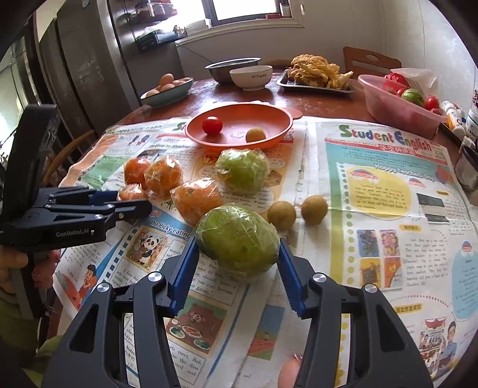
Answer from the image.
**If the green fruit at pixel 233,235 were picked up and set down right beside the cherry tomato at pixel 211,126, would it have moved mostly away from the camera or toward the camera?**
away from the camera

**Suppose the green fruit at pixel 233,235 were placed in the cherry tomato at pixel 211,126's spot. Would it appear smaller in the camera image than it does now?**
yes

